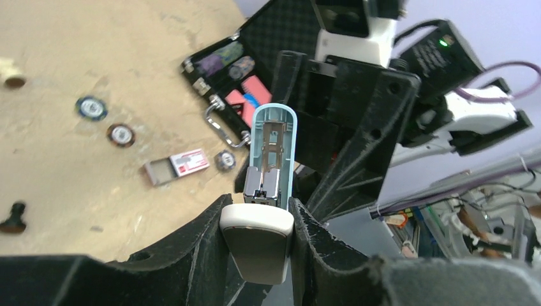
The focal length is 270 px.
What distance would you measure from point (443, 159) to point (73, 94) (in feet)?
2.844

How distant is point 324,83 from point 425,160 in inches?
27.87

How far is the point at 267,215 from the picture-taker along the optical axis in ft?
0.352

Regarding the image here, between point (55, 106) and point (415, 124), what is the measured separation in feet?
1.490

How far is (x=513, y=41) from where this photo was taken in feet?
2.054

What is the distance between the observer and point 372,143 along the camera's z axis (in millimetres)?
183

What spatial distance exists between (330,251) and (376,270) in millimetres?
42

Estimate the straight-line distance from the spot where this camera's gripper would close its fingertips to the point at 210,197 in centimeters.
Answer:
35.5

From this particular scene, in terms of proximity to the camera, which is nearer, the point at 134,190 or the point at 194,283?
the point at 194,283

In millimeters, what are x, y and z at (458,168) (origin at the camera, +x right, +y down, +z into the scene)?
(520, 37, 769)

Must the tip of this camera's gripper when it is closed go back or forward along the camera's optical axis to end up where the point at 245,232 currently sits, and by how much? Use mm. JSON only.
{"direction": "back", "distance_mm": 39}

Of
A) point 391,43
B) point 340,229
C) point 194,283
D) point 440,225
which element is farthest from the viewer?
point 440,225

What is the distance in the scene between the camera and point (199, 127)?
528mm

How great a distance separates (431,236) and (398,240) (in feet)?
1.544

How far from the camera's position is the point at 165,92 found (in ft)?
1.653

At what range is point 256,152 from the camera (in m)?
0.172

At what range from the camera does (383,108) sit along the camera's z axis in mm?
182

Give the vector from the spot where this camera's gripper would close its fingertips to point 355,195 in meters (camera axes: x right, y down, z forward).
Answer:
(0.068, 0.006, 0.057)

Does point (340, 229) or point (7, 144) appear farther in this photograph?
point (340, 229)

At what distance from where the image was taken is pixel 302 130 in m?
0.235

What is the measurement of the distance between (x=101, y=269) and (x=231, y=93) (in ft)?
1.950

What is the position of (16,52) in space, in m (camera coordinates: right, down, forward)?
(-0.336, -0.134, 0.354)

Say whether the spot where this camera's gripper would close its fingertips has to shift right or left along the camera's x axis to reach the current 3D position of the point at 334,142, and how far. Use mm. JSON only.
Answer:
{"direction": "right", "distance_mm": 56}

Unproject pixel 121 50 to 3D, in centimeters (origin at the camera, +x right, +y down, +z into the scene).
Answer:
(-26.5, -18.2, 47.0)

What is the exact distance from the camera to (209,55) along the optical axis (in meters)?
0.577

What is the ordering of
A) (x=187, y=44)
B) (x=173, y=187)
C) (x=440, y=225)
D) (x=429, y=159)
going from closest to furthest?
1. (x=173, y=187)
2. (x=187, y=44)
3. (x=429, y=159)
4. (x=440, y=225)

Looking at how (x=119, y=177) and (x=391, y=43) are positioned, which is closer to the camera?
(x=391, y=43)
